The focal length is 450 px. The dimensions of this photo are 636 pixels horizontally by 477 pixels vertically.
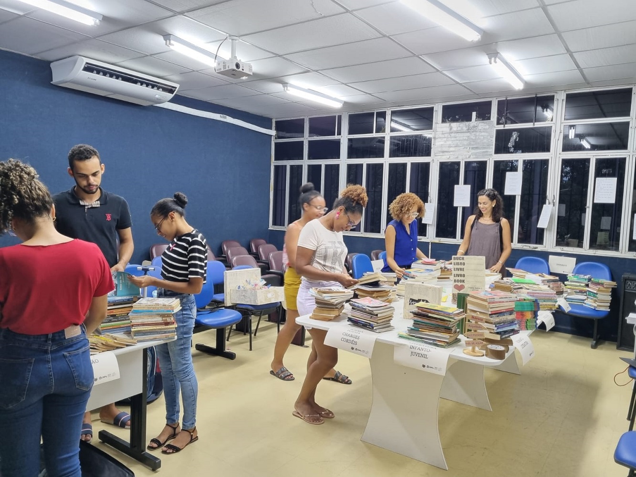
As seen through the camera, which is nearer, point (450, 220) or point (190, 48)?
point (190, 48)

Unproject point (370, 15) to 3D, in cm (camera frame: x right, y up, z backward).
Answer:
(45, 189, -379)

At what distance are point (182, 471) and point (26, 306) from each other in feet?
4.92

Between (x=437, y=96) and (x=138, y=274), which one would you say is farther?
(x=437, y=96)

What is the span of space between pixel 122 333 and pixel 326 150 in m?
6.08

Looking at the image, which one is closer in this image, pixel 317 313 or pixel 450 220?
pixel 317 313

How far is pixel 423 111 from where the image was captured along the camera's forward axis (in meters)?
6.98

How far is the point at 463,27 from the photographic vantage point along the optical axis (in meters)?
3.87

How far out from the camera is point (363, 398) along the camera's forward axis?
3.61 metres

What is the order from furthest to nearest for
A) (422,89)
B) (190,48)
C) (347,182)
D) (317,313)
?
(347,182) → (422,89) → (190,48) → (317,313)

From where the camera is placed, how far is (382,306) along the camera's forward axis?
2.59 meters

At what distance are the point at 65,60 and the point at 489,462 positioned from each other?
5.82m

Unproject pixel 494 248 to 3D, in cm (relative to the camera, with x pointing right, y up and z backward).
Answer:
(177, -10, -448)

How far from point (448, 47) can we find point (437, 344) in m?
3.30

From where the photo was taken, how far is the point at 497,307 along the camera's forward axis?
2426 mm

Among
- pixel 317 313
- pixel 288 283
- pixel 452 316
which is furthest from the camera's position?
pixel 288 283

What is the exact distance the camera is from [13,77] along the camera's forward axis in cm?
502

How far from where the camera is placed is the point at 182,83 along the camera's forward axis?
6156mm

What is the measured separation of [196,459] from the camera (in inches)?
105

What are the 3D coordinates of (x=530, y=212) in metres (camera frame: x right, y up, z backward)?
(2.96, 0.36, -6.22)

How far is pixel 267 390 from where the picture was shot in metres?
3.70

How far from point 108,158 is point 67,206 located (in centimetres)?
362

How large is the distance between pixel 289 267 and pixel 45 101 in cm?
381
